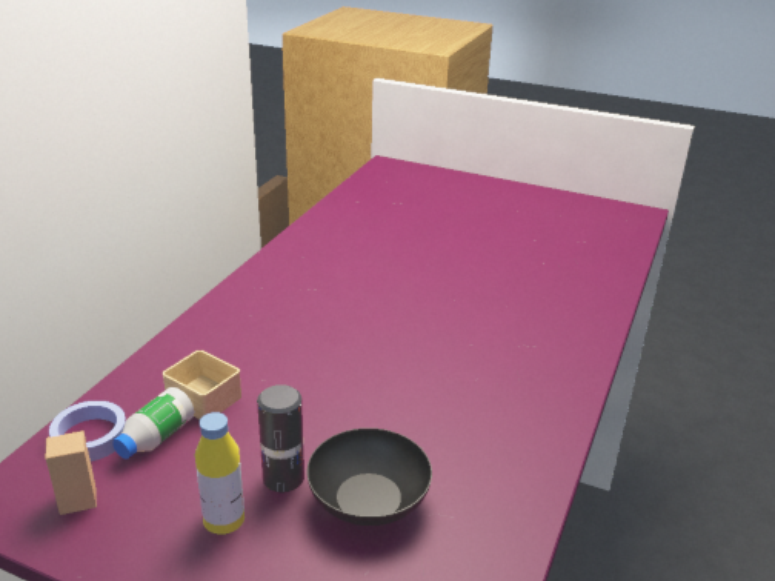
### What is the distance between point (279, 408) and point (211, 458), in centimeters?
9.7 cm.

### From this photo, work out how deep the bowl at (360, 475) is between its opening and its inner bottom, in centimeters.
4.5 cm.

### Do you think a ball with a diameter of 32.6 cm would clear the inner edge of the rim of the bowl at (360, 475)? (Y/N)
N.

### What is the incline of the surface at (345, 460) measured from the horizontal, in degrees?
43 deg.

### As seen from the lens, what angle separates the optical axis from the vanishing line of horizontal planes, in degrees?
31 deg.

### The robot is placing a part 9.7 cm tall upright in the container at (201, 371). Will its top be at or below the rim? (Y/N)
N.

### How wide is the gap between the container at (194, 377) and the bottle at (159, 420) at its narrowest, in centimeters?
1.1 cm.

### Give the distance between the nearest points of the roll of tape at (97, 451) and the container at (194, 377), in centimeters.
6.9 cm.

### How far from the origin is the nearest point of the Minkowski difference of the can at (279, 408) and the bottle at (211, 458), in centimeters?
4.2 cm.

